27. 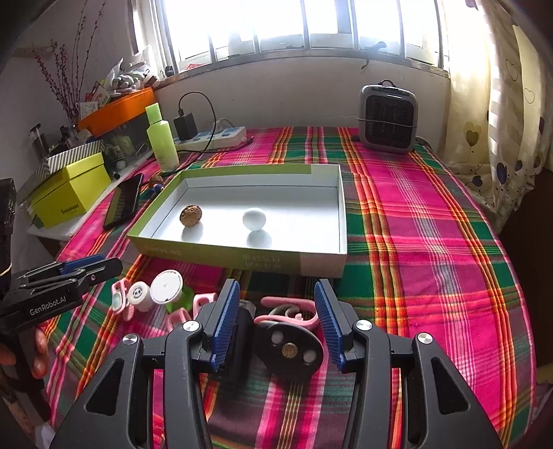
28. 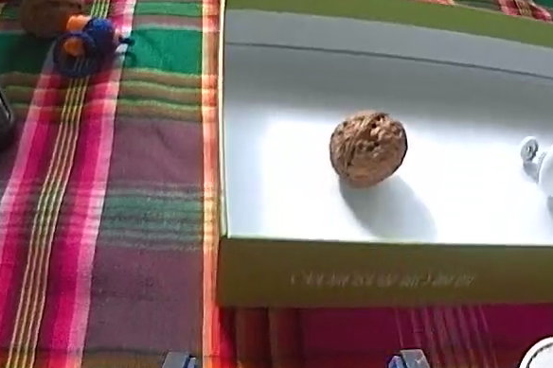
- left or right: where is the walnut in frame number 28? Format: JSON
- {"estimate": "right"}
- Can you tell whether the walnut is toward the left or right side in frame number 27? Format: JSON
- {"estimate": "left"}
